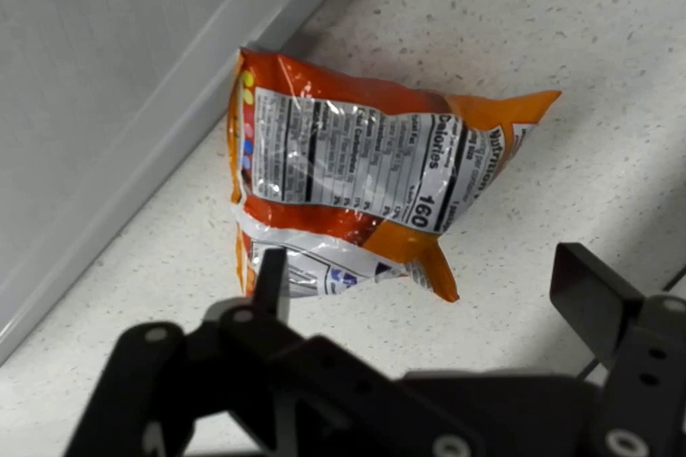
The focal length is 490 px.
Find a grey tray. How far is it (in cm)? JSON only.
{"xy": [15, 141], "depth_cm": 19.1}
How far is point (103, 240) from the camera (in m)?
0.21
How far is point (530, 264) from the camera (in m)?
0.29
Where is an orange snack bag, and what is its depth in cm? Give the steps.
Pixel: (358, 161)
Edge pixels: (370, 280), (396, 83)
Span in pixels = √((396 - 370)² + (280 - 83)²) = 199 px
True span ≈ 7.2 cm
Distance from the camera = focal length × true span / span in pixels = 490 × 7.2 / 199 = 17.7 cm
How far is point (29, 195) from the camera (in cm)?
20.8
